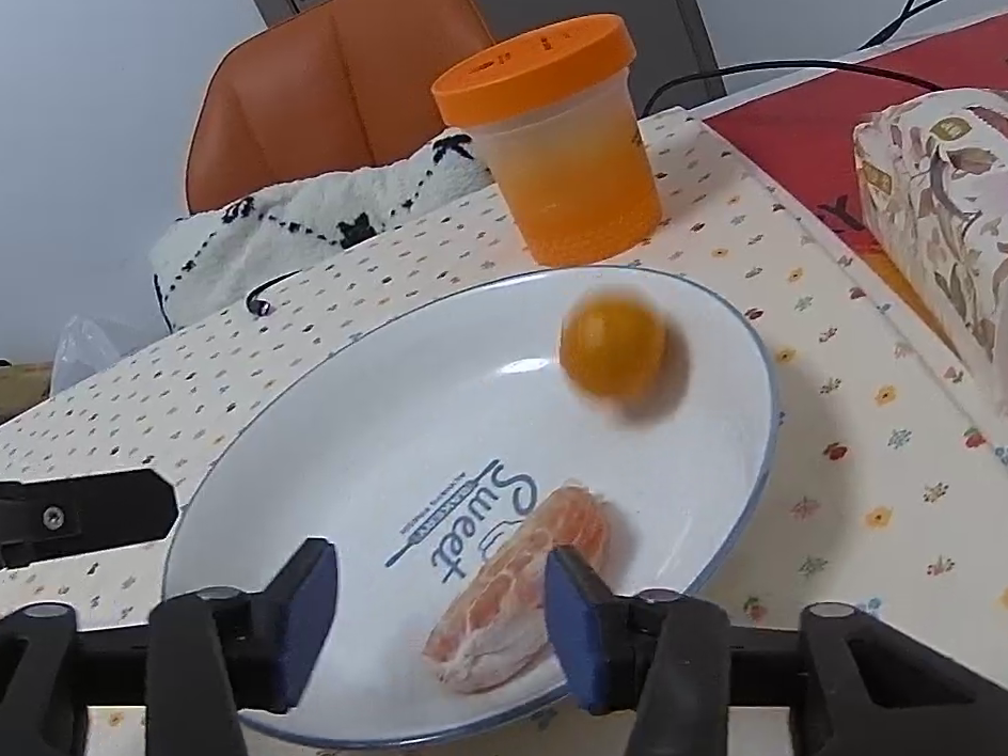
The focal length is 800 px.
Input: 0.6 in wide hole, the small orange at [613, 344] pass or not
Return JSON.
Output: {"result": false}
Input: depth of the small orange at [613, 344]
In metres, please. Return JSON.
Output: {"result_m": 0.26}
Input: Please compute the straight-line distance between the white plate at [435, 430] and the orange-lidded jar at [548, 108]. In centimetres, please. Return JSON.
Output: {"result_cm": 16}
